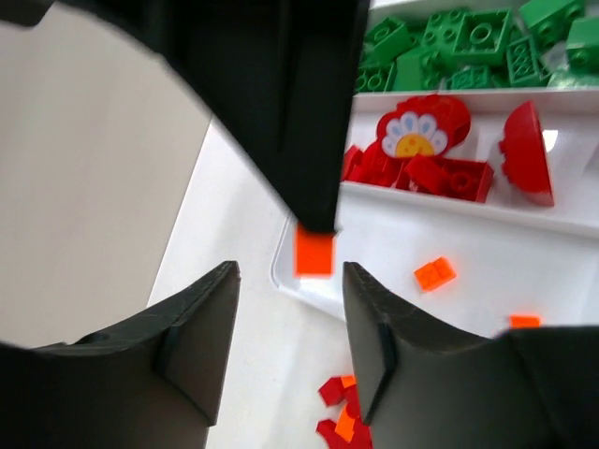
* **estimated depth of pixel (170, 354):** 7.6 cm
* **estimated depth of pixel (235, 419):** 37.9 cm
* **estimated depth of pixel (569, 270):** 22.5 cm
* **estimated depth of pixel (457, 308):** 26.2 cm
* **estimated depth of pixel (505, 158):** 24.2 cm
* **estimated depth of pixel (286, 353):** 35.7 cm
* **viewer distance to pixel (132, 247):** 51.2 cm
